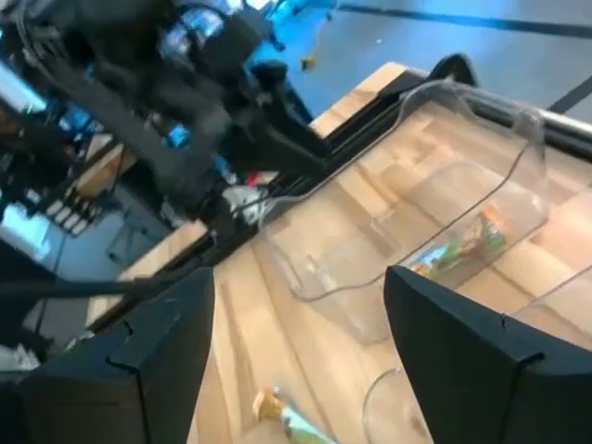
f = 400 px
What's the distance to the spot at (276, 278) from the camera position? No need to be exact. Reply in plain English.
It's roughly 54 centimetres from the lens.

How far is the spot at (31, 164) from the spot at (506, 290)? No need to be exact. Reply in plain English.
~183 centimetres

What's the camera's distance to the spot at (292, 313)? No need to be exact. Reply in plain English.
About 49 centimetres from the camera.

